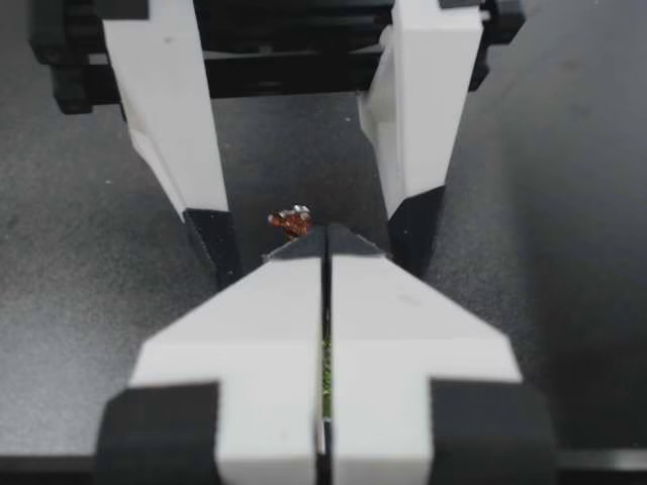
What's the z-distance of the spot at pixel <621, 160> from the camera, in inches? 16 inches
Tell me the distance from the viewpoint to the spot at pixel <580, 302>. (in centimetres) 36 centimetres
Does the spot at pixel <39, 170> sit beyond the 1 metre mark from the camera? no
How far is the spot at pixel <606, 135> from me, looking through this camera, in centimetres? 42 centimetres
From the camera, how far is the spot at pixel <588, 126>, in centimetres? 42 centimetres
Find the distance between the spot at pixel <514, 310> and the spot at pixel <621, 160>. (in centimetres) 13 centimetres
